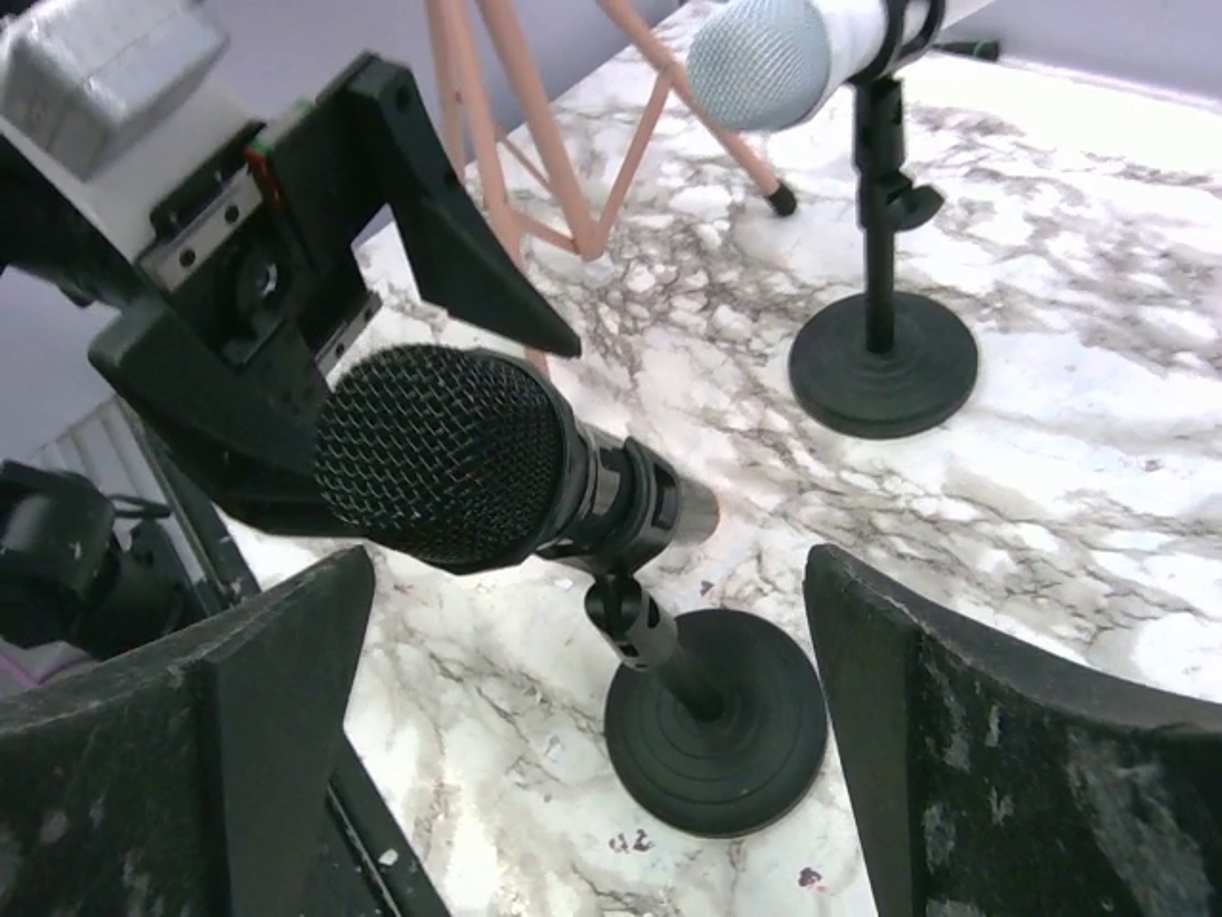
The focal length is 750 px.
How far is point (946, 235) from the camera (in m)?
0.523
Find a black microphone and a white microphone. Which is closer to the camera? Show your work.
Black microphone: pixel (451, 453), depth ~ 15.0 cm
White microphone: pixel (766, 58), depth ~ 24.0 cm
Depths: 15.0 < 24.0
Answer: black microphone
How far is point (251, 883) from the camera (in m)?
0.099
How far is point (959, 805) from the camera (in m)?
0.082
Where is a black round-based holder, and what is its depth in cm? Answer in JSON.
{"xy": [884, 363], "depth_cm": 45.0}
